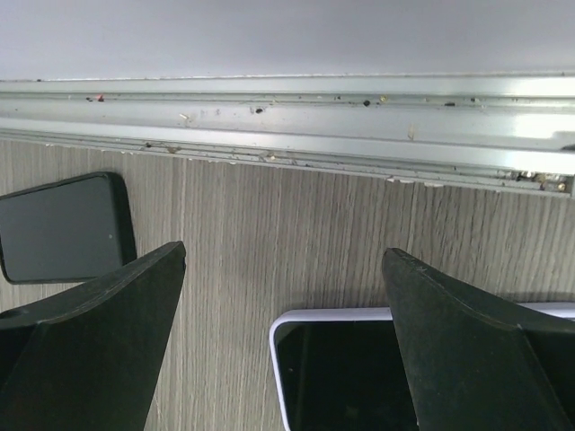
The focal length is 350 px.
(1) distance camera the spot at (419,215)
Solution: 16.6 cm
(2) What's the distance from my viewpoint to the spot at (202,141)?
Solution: 21.4 cm
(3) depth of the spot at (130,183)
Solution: 24.3 cm
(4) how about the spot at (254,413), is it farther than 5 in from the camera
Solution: yes
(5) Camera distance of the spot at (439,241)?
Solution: 16.3 cm
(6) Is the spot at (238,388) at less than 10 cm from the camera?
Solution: no
